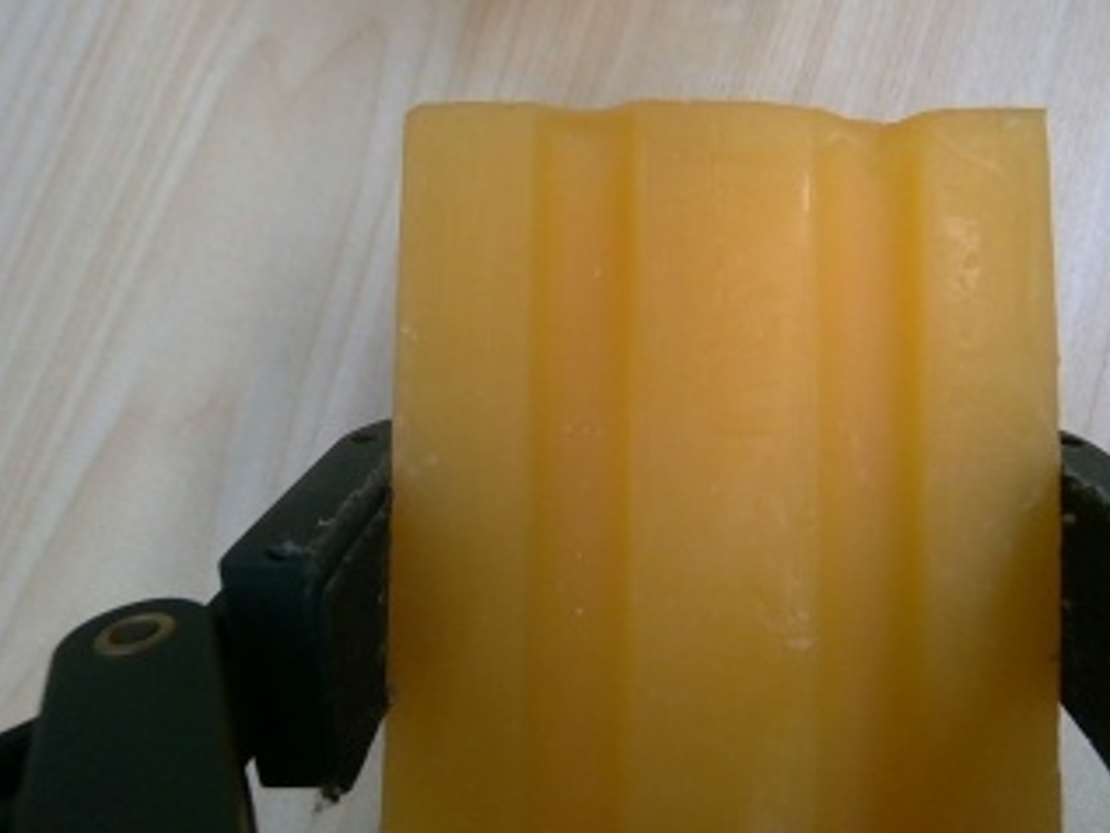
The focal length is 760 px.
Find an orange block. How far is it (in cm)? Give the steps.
Pixel: (726, 467)
Edges: (393, 467), (1059, 467)
Apparent size = 1059 - 393 = 666 px
Real size ≈ 6.7 cm
Distance from the camera = focal length × real size / apparent size = 760 × 6.7 / 666 = 7.6 cm
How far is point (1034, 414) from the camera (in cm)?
7.6
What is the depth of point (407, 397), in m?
0.077
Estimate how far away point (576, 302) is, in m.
0.076
